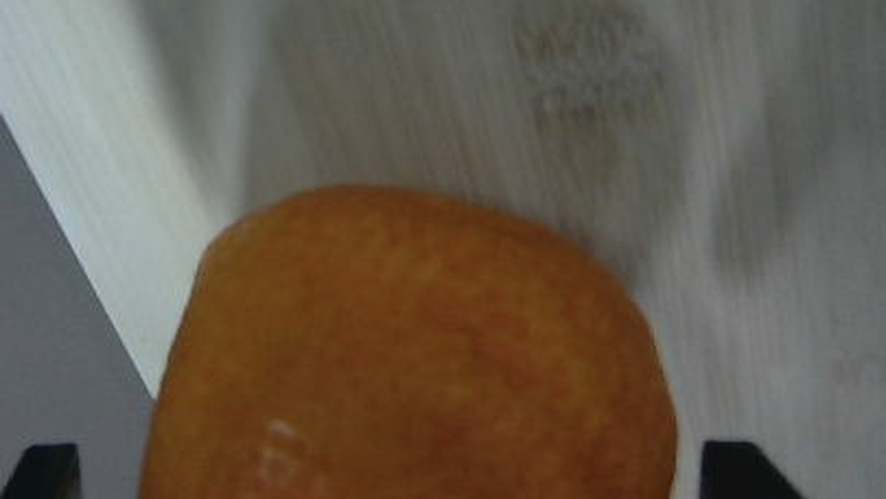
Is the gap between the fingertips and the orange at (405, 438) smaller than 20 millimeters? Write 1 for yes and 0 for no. 0
